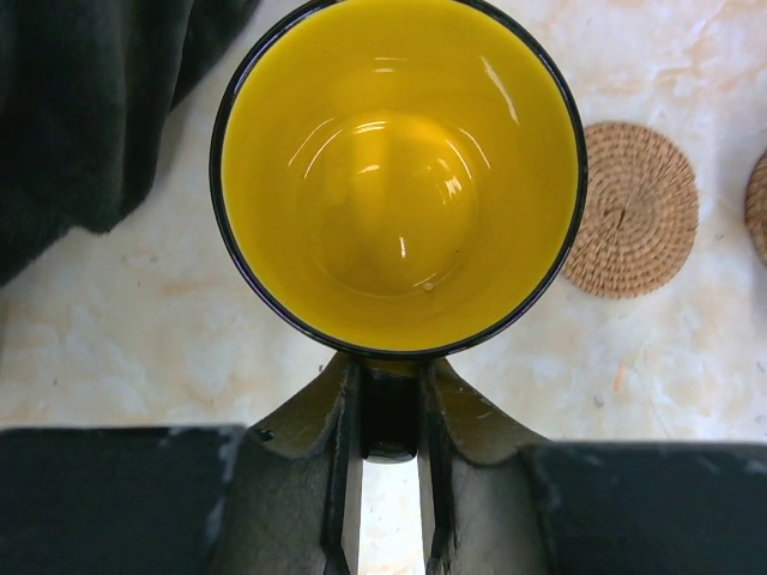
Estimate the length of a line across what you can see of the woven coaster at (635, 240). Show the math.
Actual size ≈ 9.6 cm
Edge pixels: (623, 297), (649, 130)
Apparent size = √((649 − 623)² + (297 − 130)²) = 169 px
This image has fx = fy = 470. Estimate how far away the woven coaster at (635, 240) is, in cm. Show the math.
Distance = focal length × actual size ÷ apparent size = 470 × 9.6 ÷ 169 = 26.7 cm
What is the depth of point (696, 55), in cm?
27.2
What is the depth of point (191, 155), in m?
0.237
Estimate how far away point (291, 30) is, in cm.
10.7
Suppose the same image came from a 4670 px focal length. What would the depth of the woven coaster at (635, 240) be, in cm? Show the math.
Distance = focal length × actual size ÷ apparent size = 4670 × 9.6 ÷ 169 = 265.3 cm
